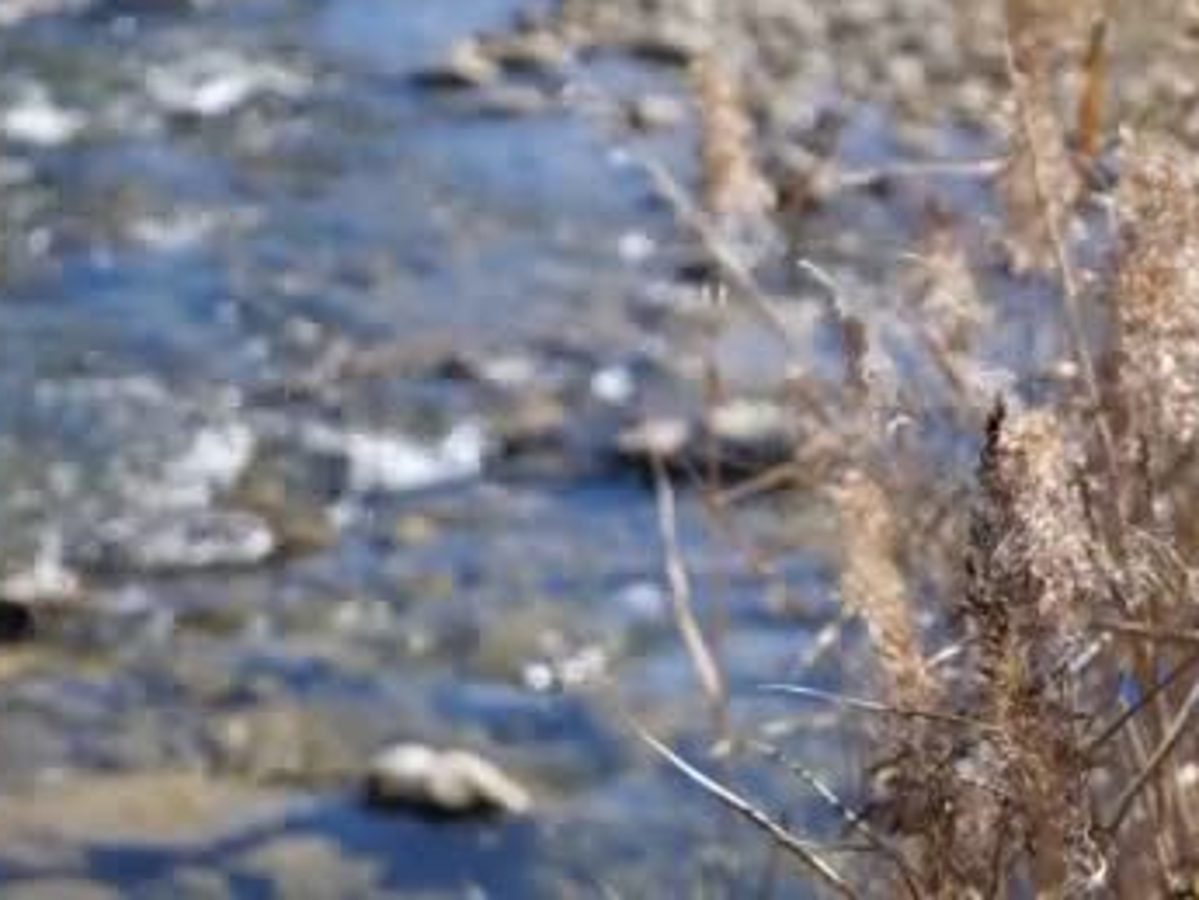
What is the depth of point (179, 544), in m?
6.055
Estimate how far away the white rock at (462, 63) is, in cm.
925.8
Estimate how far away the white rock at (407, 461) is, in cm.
653.1
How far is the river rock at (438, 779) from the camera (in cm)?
490.2
